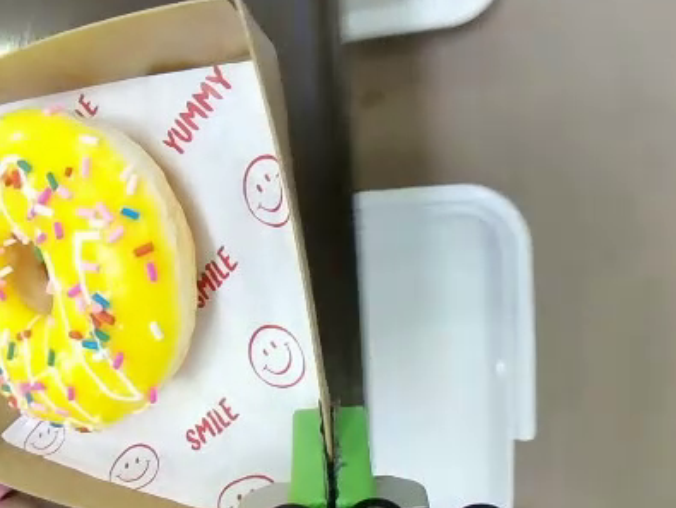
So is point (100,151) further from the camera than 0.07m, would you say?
yes
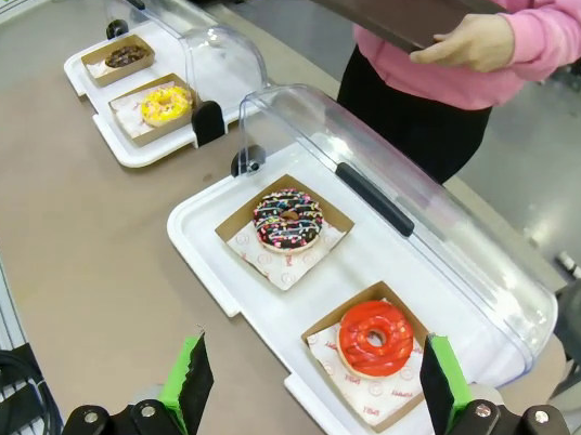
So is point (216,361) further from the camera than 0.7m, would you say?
no
